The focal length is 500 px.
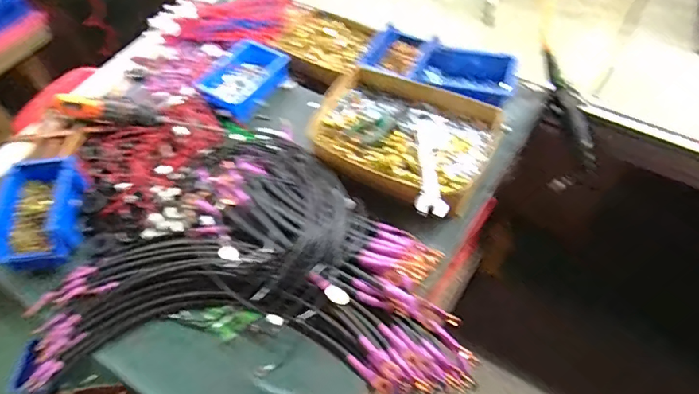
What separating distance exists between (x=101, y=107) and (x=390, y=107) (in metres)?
0.488

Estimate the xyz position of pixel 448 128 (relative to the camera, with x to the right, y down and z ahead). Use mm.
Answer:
(159, -110, 804)

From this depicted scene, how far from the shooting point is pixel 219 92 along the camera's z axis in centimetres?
87.9

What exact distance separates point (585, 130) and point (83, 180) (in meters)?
0.852

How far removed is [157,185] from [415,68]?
1.551 feet

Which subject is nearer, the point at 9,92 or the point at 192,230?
the point at 192,230

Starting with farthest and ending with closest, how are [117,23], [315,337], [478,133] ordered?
[117,23] > [478,133] > [315,337]

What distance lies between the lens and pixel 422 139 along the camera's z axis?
2.566 ft

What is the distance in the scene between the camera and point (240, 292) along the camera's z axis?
0.660 m

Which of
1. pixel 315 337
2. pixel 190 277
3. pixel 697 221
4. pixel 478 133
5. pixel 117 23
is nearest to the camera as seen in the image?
pixel 315 337

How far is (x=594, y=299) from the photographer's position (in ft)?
4.830

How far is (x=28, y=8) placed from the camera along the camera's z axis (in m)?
1.628

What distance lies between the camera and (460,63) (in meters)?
0.869

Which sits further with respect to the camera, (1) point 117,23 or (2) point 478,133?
(1) point 117,23

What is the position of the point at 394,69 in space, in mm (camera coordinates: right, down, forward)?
(81, -229, 894)

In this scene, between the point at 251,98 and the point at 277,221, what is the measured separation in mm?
292

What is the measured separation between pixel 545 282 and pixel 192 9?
126.2cm

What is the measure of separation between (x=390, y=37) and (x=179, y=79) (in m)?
0.413

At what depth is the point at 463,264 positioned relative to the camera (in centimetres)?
112.2

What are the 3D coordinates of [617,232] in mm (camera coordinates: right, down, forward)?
(796, 104, 1492)

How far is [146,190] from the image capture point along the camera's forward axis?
770 millimetres

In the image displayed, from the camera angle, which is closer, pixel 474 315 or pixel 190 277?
pixel 190 277

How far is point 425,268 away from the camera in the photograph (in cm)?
67.2
